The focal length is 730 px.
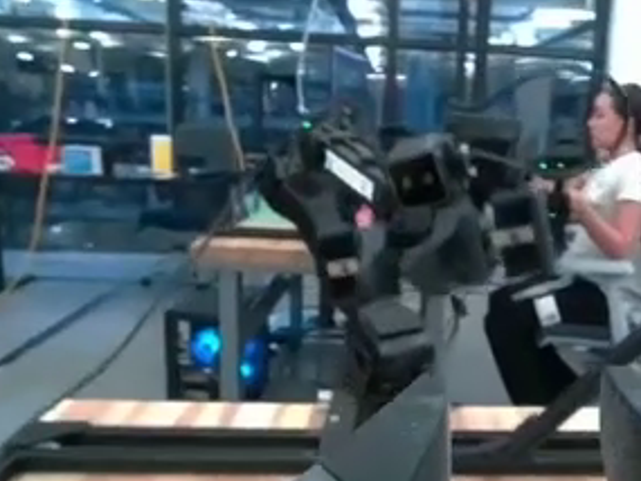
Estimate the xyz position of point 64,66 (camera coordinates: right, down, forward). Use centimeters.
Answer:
(-140.2, -97.1, 445.2)

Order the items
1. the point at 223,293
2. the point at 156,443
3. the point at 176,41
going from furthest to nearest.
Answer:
the point at 176,41 > the point at 223,293 > the point at 156,443

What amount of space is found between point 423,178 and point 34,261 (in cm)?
419.6

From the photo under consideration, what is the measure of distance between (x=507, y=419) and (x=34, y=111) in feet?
13.688

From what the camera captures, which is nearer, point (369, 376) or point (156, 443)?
point (369, 376)

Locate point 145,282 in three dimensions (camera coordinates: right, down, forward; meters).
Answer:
(-0.998, 0.251, 4.520)

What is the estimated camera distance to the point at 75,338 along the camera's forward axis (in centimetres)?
374.7

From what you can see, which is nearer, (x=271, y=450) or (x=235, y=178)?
(x=271, y=450)

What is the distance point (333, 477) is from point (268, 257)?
198.6 centimetres

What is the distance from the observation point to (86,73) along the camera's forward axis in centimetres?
446.9

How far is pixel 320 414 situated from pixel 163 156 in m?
3.168

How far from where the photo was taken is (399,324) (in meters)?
0.737

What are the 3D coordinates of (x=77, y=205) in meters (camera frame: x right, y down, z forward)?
(-1.306, -0.184, 4.335)

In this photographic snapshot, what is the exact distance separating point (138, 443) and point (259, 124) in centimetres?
374.3

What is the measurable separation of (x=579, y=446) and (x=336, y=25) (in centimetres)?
389.2

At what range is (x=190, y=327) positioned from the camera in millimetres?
2664

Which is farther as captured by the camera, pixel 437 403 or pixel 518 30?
pixel 518 30

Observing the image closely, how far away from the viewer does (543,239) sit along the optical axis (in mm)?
517

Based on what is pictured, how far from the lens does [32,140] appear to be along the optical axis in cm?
414.2

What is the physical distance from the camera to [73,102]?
14.721 ft

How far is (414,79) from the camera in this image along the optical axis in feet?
14.320

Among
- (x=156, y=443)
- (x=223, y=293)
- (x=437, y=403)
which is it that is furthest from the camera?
(x=223, y=293)

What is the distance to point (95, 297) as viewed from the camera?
14.411ft
